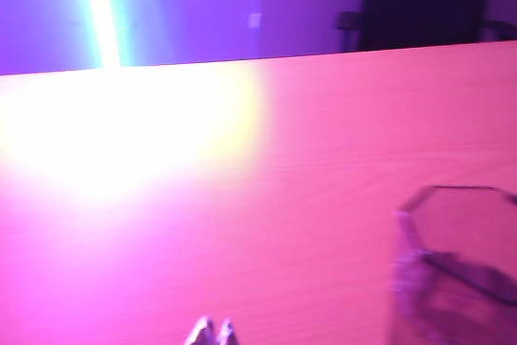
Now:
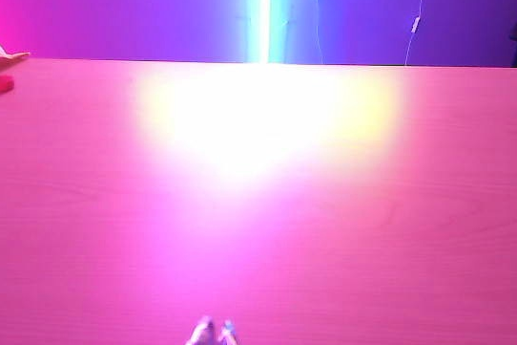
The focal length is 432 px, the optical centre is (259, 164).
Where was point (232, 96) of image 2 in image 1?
[49, 107]
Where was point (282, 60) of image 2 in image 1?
[131, 64]
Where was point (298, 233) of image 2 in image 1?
[114, 239]
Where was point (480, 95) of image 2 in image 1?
[295, 81]
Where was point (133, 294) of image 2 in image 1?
out of view
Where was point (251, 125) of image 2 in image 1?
[69, 136]
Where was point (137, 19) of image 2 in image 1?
out of view
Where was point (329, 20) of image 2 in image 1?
[173, 20]
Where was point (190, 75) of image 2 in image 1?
[1, 89]
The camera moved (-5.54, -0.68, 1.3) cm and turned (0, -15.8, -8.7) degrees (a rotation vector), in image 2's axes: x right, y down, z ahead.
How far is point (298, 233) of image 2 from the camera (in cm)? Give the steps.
Same point in image 1: (114, 239)
Lens distortion: small
With the camera's turn undone = (114, 239) rotated by (0, 15.8, 8.7) degrees = (229, 222)
Parallax in x = 229 - 298 = -69 px
Pixels from centre = 229 - 259 = -30 px
Depth = (focal length × move right - pixels from centre × move ahead) / parallax = (432 × (-5.54) - (-30) × 1.3) / (-69) = (-2393.28 - (-39)) / (-69) = -2354.28 / (-69) = 34.1 cm
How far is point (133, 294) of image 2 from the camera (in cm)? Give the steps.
Same point in image 1: out of view, so can't triangulate
Estimated depth ≈ 29.0 cm
